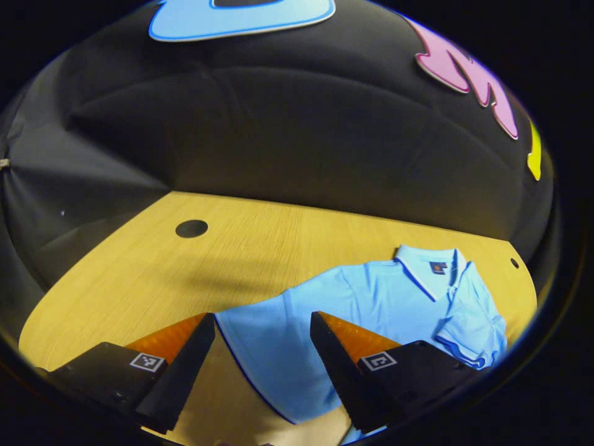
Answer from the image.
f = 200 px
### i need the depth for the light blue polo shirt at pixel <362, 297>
19.9 cm, roughly.

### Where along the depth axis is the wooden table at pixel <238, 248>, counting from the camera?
Estimated at 25.0 cm.

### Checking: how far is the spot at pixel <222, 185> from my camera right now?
That's 32.5 cm.

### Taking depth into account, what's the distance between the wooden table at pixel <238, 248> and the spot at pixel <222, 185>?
Close to 14.4 cm.

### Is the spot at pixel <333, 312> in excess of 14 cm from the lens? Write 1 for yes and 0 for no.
1

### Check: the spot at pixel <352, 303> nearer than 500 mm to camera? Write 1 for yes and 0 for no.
1

